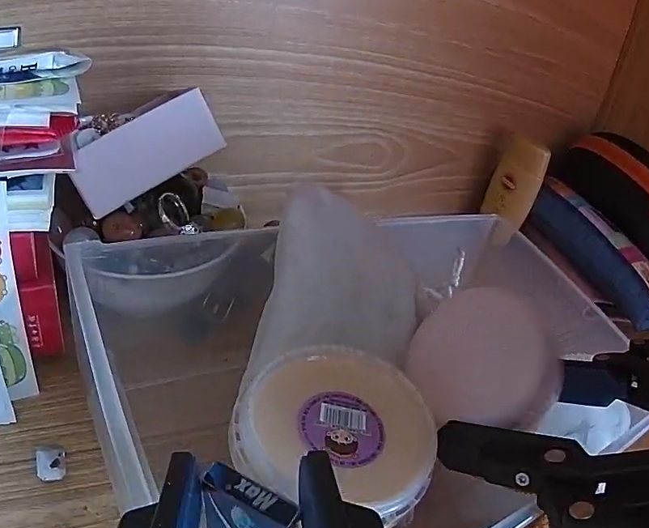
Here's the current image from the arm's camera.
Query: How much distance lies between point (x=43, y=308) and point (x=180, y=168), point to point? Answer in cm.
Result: It comes to 9.0 centimetres.
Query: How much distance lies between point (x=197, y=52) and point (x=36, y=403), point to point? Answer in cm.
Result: It comes to 21.2 centimetres.
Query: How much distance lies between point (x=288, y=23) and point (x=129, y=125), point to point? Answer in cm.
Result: It comes to 13.4 centimetres.
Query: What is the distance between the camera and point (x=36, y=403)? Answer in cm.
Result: 19.7 centimetres, roughly.
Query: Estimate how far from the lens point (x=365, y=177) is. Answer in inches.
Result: It's about 15.2 inches away.
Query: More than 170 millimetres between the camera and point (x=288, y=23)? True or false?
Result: True
